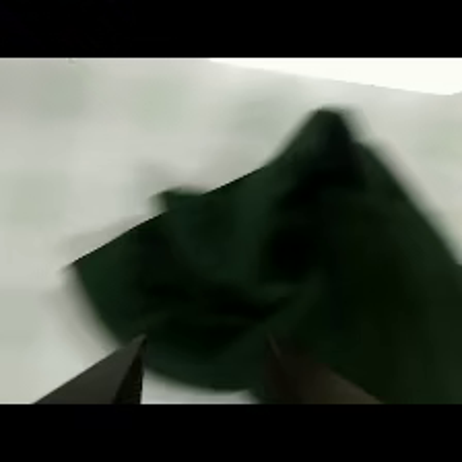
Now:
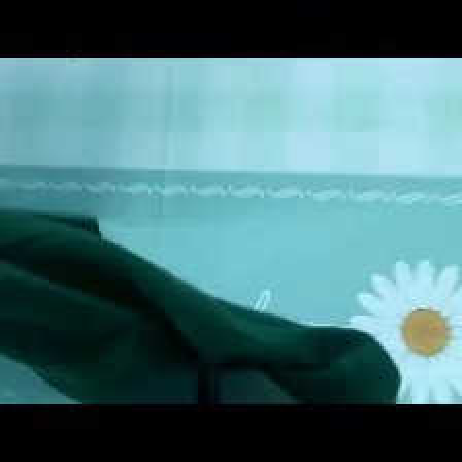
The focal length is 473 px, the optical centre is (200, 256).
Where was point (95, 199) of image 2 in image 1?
out of view
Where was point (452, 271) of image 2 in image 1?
out of view
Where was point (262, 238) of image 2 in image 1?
out of view
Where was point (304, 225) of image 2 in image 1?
out of view
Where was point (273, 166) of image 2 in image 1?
out of view
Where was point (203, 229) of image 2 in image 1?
out of view
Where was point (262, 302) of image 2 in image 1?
out of view
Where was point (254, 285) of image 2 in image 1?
out of view
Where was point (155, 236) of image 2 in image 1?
out of view
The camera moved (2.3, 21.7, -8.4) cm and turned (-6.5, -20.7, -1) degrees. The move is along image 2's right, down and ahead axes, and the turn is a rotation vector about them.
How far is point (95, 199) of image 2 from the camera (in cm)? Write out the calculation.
Match in image 1: out of view, so can't triangulate
Estimated depth ~ 46.2 cm
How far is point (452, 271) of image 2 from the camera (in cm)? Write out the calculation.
Match in image 1: out of view, so can't triangulate
Estimated depth ~ 39.5 cm
